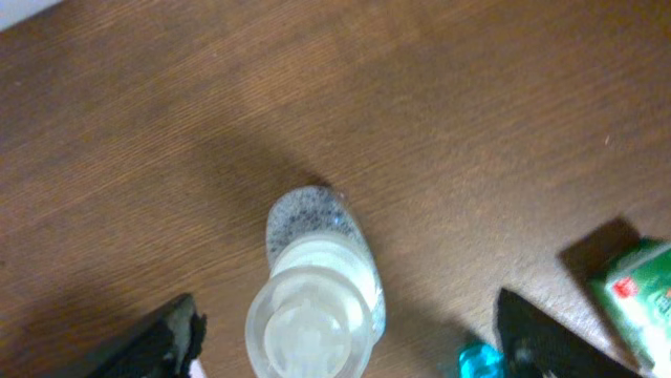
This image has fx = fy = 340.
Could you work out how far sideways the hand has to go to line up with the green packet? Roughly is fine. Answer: right: 19 cm
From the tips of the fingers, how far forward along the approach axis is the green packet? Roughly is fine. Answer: 10 cm
